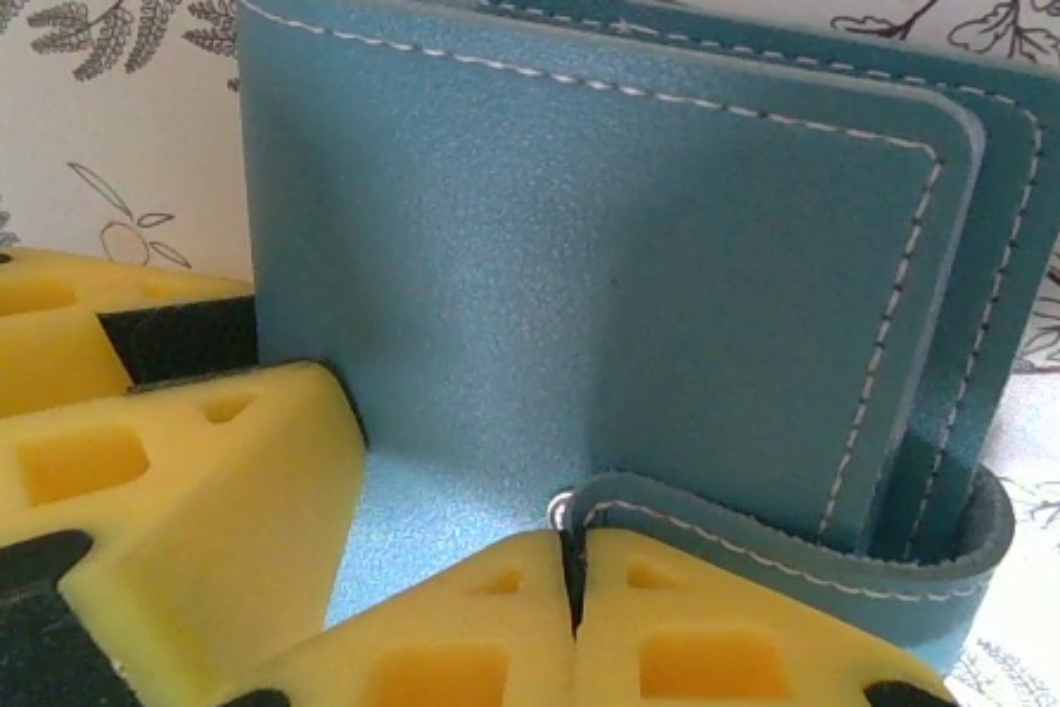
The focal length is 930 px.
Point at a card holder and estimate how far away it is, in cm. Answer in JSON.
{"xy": [594, 238], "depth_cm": 8.0}
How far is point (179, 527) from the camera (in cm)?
7.7
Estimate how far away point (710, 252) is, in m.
0.077
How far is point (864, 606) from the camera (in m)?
0.081
